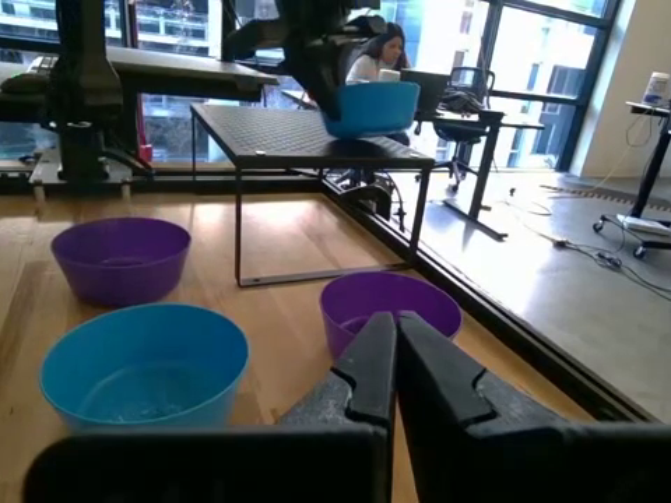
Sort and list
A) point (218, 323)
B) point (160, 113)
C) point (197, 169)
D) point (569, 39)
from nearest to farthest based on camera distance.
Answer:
point (218, 323) < point (197, 169) < point (160, 113) < point (569, 39)

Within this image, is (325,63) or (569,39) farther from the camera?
(569,39)

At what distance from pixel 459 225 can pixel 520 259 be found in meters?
0.56

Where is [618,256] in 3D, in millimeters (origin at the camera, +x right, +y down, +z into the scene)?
(1880, 33, 2921)

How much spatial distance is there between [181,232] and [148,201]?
0.23 m

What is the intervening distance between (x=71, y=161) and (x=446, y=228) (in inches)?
105.78

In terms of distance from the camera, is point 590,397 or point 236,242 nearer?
point 590,397

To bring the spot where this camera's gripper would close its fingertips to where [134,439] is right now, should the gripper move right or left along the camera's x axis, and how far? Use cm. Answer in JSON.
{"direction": "left", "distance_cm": 3.1}

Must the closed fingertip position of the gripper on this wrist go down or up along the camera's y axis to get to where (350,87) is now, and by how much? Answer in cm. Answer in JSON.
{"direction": "up", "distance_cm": 18.5}

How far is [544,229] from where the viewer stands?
3271mm

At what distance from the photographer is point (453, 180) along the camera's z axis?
12.072ft

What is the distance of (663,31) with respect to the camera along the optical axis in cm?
415.8

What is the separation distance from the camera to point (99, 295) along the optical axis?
0.41 metres

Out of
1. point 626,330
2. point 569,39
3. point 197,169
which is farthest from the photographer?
point 569,39

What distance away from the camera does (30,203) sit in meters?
0.61

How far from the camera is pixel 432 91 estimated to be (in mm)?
2742

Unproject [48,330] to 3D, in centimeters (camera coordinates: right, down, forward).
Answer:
(-23.1, 6.4, 37.2)

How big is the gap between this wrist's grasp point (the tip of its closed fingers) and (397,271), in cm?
43.2

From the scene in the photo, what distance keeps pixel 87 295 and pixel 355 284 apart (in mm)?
238

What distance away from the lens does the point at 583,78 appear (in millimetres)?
4415

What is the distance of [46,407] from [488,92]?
414.3 cm

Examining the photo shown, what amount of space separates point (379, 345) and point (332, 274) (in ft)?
1.40

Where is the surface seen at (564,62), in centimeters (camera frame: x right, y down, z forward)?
(220.9, -182.9, 427.9)

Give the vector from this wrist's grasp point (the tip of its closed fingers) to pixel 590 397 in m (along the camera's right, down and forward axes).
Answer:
(0.187, 0.097, 0.240)

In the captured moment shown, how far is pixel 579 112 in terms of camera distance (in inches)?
178.72

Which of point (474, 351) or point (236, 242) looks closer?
point (474, 351)

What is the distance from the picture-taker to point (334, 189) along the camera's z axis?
76.4cm
